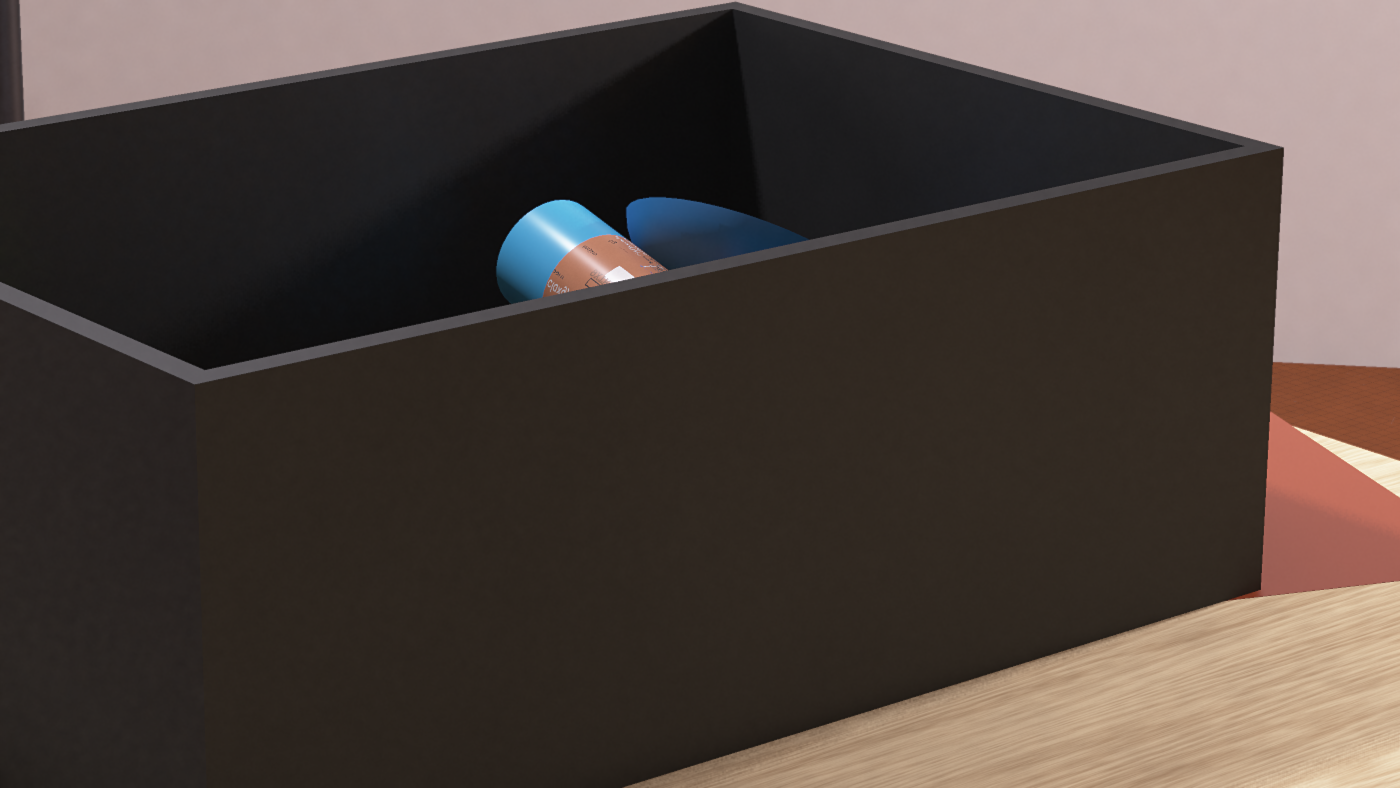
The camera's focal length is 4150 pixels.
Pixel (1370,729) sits 1.83 metres from the camera.
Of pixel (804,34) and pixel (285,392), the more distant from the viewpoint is pixel (804,34).
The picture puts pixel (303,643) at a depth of 1.64 metres.
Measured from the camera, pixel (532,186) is 2.15 metres away.
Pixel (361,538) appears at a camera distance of 1.64 metres.
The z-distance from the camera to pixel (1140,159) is 1.99 metres.
